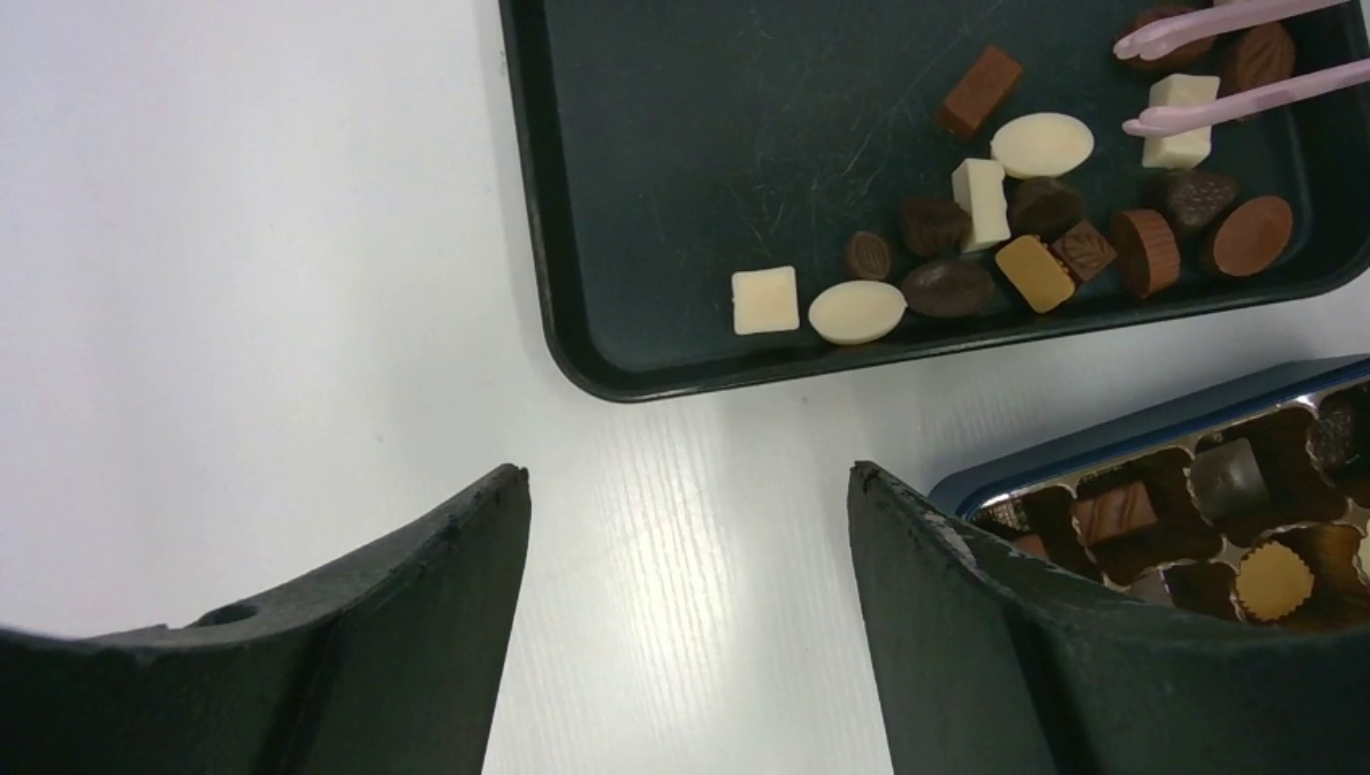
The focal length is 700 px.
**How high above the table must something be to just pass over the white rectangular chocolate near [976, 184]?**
roughly 2.1 cm

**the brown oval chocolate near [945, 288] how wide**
roughly 2.4 cm

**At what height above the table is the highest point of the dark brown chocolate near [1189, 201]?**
roughly 1.7 cm

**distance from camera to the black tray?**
roughly 32.5 cm

